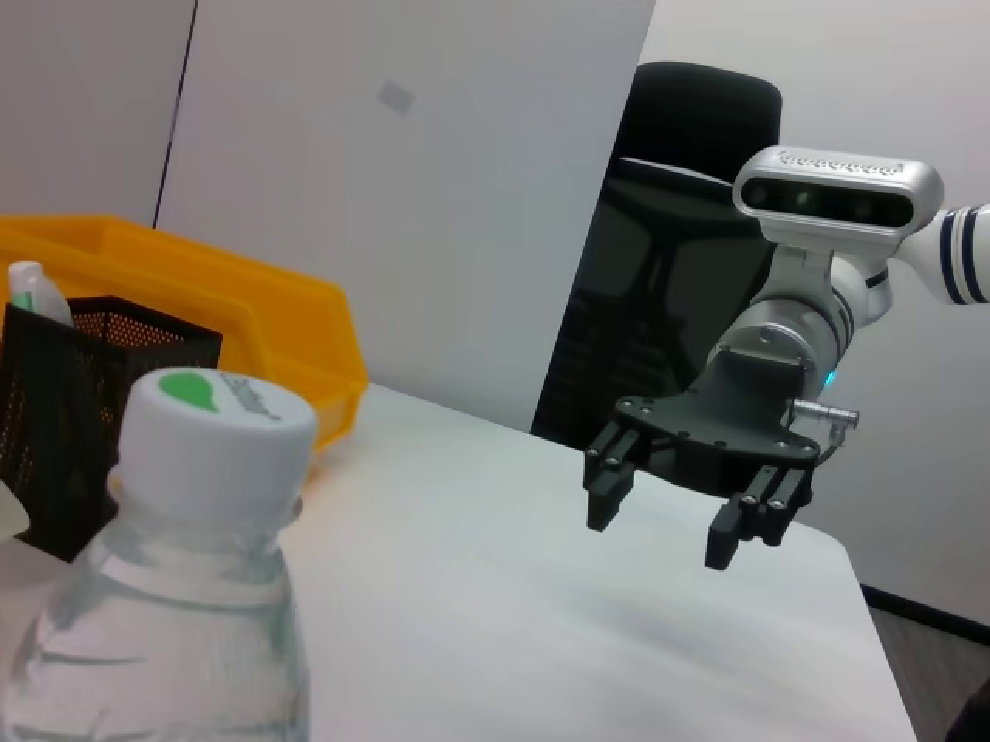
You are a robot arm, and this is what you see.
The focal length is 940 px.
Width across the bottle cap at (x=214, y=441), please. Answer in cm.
3 centimeters
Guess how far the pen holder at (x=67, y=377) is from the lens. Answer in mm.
424 millimeters
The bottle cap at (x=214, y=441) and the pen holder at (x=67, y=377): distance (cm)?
31 centimeters
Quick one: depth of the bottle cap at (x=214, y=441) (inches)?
6 inches
